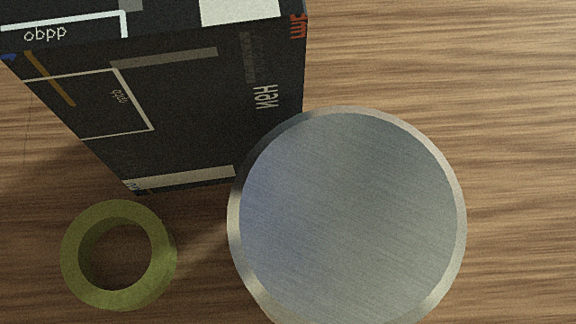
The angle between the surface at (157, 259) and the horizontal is 0 deg.
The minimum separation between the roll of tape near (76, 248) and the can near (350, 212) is 32 mm.
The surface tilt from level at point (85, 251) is 90 deg.
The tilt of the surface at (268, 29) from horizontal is 90 deg.
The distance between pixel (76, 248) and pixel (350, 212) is 143 mm.
